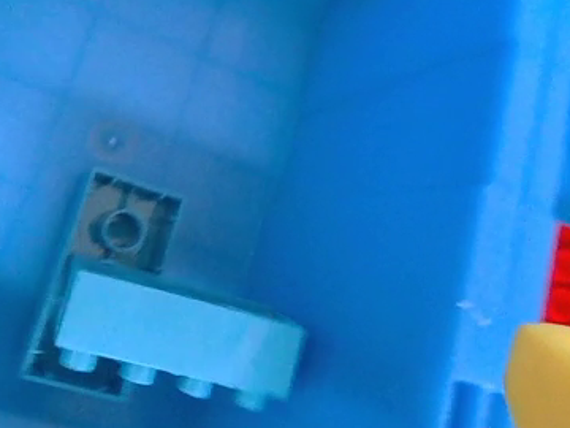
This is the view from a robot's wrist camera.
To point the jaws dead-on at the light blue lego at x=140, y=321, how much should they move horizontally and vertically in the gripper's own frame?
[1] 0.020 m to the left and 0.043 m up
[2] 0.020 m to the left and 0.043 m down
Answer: 2
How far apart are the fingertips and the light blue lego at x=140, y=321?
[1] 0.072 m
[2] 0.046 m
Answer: 1
